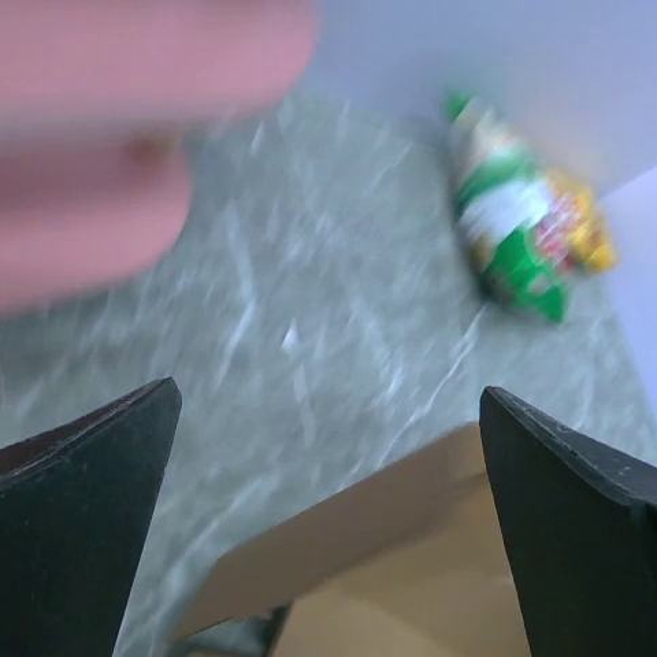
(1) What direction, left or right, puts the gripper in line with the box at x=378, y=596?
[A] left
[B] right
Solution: B
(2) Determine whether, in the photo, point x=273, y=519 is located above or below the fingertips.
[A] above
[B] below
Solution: B
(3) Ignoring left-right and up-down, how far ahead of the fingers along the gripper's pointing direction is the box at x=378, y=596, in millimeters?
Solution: 16 mm
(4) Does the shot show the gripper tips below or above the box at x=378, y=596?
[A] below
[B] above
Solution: B
